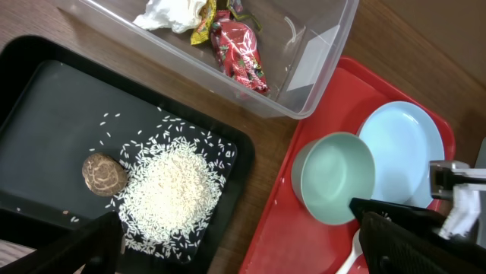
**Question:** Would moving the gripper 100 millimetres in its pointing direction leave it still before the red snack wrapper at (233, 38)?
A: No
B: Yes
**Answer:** B

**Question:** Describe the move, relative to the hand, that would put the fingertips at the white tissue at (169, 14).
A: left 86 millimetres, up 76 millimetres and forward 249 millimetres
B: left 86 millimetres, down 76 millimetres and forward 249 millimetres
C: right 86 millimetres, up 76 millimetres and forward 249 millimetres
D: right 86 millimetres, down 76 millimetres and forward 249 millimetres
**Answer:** A

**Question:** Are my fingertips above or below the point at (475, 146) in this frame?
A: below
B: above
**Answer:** A

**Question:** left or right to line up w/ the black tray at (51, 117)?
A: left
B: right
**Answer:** A

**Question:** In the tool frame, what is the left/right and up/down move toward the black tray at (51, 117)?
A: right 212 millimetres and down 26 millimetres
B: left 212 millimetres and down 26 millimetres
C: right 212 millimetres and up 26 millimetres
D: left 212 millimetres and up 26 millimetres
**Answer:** B

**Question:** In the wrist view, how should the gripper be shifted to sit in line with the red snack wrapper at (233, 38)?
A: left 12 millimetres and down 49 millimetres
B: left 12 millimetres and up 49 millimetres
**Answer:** B

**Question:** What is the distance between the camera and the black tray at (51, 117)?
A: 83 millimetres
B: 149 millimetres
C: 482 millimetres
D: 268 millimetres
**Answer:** D

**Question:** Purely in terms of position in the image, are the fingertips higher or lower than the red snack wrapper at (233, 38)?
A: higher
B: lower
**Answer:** B

